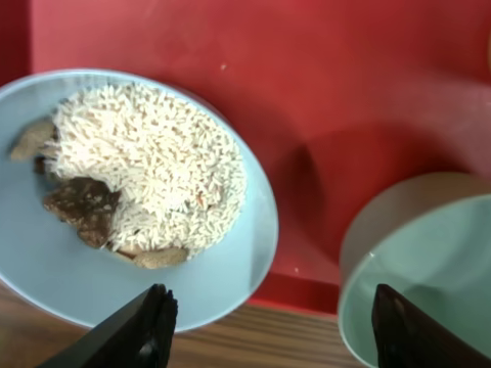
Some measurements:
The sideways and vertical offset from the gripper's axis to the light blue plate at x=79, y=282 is 0.09 metres left and 0.04 metres down.
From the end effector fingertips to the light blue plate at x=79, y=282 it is 0.11 metres.
